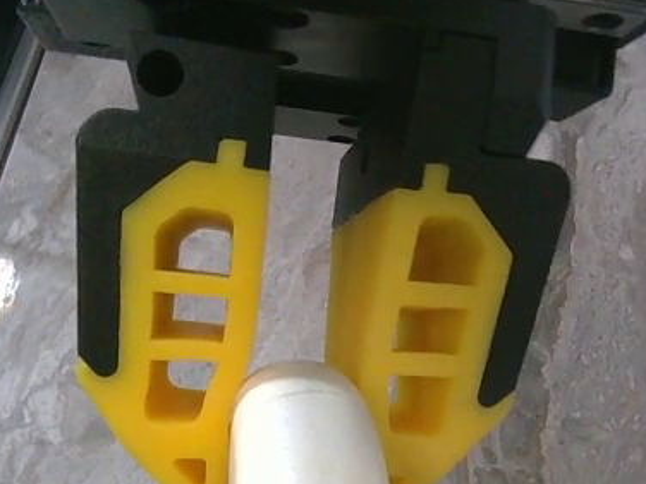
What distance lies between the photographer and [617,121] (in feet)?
1.535

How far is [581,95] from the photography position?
0.391 ft

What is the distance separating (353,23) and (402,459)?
0.214 feet

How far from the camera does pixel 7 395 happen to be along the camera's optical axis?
11.87 inches

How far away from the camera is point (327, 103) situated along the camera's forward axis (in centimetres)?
12.3

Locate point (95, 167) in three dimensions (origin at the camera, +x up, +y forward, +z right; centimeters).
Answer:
(1.0, 8.9, -3.0)

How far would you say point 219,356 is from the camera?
0.097 m

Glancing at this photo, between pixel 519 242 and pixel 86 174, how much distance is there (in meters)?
0.061

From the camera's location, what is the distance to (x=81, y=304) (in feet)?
0.308

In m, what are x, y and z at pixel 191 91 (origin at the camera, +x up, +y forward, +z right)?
(0.020, 0.090, -0.017)

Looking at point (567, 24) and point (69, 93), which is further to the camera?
point (69, 93)

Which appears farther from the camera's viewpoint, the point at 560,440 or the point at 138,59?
the point at 560,440

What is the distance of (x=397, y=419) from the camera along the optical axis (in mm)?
108

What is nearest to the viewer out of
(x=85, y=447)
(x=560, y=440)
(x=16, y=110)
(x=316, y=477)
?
(x=316, y=477)

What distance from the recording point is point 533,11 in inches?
3.61

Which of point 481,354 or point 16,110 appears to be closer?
point 481,354

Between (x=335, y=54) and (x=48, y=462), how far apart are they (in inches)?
10.23

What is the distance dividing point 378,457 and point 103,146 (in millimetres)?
54

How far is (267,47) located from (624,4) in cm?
5.2

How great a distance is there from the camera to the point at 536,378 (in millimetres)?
364

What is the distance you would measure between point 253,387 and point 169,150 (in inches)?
1.36

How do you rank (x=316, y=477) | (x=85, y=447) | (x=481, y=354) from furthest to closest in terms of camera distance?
(x=85, y=447) → (x=481, y=354) → (x=316, y=477)

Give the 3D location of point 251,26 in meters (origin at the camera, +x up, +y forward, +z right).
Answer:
(0.030, 0.095, -0.010)
